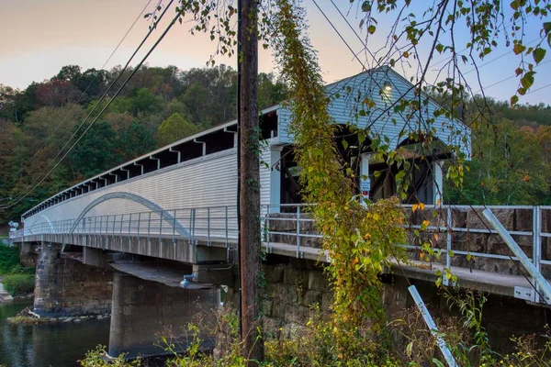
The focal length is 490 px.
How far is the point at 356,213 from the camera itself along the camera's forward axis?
20.7 ft

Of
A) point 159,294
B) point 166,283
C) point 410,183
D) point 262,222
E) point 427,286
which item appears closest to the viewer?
point 410,183

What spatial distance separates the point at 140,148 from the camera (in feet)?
220

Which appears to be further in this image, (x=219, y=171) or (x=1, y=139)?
(x=1, y=139)

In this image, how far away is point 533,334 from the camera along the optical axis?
470 cm

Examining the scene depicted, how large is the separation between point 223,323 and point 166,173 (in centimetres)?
1508

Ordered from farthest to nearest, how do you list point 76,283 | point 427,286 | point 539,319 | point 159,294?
point 76,283 > point 159,294 > point 427,286 > point 539,319

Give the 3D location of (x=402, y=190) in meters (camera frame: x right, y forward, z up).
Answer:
(0.87, 3.31, -0.05)

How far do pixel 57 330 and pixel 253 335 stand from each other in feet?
81.6

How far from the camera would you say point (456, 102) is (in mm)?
3459

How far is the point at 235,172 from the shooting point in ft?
50.3

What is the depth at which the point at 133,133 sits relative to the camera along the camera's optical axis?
67250mm

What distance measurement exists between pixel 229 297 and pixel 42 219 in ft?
157

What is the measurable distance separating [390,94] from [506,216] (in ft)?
34.9

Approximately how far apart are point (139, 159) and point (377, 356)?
2188 centimetres

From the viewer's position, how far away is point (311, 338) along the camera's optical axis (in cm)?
643

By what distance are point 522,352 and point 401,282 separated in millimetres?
2258

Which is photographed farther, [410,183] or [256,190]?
[256,190]

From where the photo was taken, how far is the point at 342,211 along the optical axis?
20.9ft

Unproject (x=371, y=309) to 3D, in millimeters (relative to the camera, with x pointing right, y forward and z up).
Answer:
(1234, 6258, -1623)

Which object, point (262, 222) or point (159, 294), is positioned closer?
point (262, 222)

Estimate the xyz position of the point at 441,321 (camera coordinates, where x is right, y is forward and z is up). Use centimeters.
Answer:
(205, 602, -171)

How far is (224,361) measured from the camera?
6.20 meters
